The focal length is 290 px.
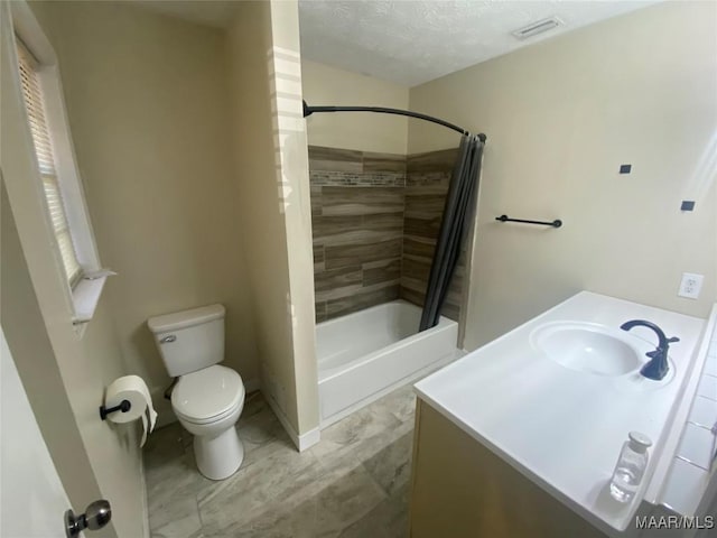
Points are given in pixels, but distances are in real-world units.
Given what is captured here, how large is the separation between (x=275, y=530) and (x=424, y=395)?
1071 mm

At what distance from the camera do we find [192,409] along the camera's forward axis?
1.45 m

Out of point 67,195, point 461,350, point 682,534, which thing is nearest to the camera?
point 682,534

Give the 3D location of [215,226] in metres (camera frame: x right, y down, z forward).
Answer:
(-0.89, -0.26, 1.84)

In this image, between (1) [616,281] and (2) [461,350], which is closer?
(1) [616,281]

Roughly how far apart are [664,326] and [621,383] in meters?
0.69

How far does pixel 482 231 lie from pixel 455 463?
177 cm

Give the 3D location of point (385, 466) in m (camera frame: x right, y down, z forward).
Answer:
(0.15, 1.10, 1.63)

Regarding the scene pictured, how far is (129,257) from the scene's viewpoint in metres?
1.63

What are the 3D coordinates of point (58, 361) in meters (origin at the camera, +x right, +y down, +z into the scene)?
(-0.62, 0.19, 0.61)

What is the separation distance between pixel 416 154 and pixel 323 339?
1.83 metres

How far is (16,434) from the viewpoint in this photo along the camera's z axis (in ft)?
1.33

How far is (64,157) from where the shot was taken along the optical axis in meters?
1.30

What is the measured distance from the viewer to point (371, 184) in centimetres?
257

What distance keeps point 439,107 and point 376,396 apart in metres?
2.29

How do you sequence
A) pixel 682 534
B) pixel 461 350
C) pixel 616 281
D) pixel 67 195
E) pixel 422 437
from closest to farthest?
1. pixel 682 534
2. pixel 422 437
3. pixel 67 195
4. pixel 616 281
5. pixel 461 350

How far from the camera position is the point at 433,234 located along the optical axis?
2.59m

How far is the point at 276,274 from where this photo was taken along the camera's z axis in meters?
1.56

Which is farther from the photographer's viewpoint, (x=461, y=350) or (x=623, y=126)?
(x=461, y=350)

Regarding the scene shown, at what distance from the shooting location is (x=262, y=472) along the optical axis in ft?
5.27

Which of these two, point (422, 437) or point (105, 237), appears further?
point (105, 237)

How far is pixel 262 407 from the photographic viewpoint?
206cm

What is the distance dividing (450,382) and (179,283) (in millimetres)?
1648
